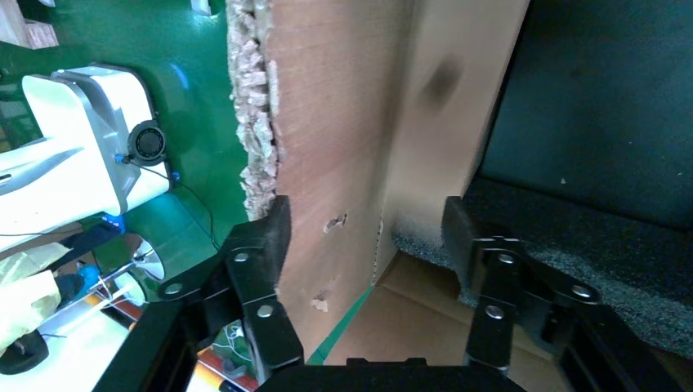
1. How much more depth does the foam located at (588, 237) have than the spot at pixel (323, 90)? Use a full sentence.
The depth of the foam located at (588, 237) minus the depth of the spot at pixel (323, 90) comes out to 12.1cm.
